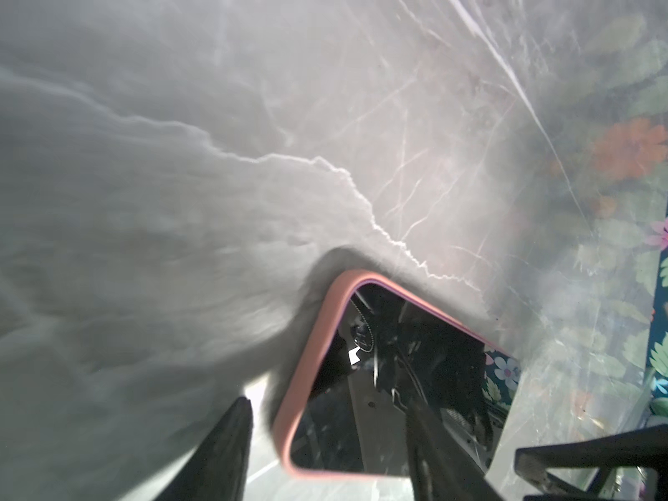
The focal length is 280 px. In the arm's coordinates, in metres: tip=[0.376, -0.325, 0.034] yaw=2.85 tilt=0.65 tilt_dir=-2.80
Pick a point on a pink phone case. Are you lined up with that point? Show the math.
Pink phone case: at (351, 279)
Going straight down, the gripper lands at: (317, 402)
Offset right in the image: about 0.016 m
Offset up in the image: about 0.040 m
Image right, in the arm's axes = (cos(yaw), sin(yaw)) = (cos(2.85), sin(2.85)) = (-0.958, 0.287)
Image up, in the arm's axes = (-sin(yaw), cos(yaw)) = (-0.287, -0.958)
Move = offset right * image right + offset up * image up = 0.016 * (-0.958, 0.287) + 0.040 * (-0.287, -0.958) = (-0.027, -0.034) m
Target = tip + move = (0.376, -0.325) + (-0.027, -0.034) = (0.349, -0.359) m
Length of the move = sqrt((-0.027)^2 + (-0.034)^2) = 0.043 m
Lined up (within 0.02 m)? 0.043 >= 0.02, so no
